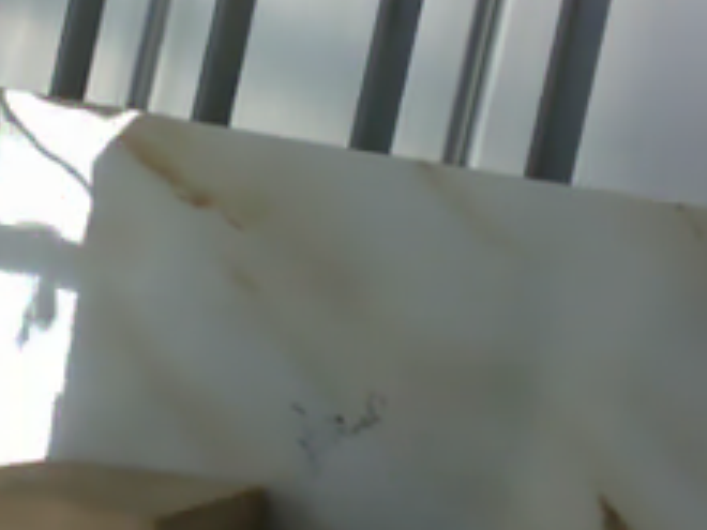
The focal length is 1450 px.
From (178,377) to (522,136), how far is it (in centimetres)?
9.6

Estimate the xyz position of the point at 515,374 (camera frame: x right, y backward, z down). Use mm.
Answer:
(34, -316, 23)

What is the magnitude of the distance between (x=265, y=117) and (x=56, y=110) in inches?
2.14

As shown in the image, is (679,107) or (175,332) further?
(175,332)

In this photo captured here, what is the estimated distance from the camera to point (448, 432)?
0.319m

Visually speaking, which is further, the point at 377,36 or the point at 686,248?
the point at 377,36

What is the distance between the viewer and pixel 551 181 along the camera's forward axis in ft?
1.040

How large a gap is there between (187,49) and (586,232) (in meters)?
0.103

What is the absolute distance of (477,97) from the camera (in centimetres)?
32.5

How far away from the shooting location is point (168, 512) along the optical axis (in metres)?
0.280

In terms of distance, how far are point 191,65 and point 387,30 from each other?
4.8 centimetres

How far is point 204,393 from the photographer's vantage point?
0.336 meters

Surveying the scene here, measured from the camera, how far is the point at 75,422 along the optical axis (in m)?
0.345

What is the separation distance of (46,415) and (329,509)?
2.92 inches

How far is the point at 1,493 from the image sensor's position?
0.944 feet

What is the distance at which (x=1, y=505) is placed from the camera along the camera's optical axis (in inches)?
11.12

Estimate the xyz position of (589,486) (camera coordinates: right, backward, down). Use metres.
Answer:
(0.048, -0.310, 0.045)

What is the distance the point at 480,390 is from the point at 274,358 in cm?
4.7

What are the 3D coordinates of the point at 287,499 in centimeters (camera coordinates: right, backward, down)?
(-1.5, -32.9, 5.3)

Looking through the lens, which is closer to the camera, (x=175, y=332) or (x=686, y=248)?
(x=686, y=248)

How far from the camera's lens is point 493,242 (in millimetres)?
319
